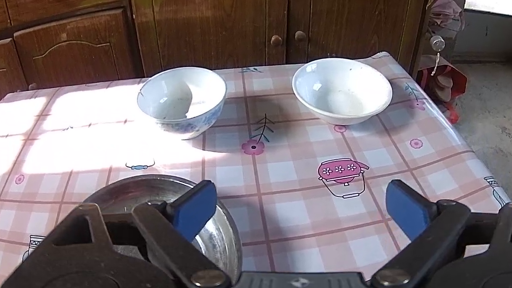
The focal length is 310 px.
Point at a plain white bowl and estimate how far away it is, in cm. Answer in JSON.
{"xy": [342, 91], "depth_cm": 52.4}
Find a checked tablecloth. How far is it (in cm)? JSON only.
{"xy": [296, 162], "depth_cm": 41.1}
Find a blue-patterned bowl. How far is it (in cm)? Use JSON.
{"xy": [182, 101], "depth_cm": 46.0}
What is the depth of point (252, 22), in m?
0.715
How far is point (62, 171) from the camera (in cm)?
34.8
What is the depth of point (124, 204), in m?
0.311
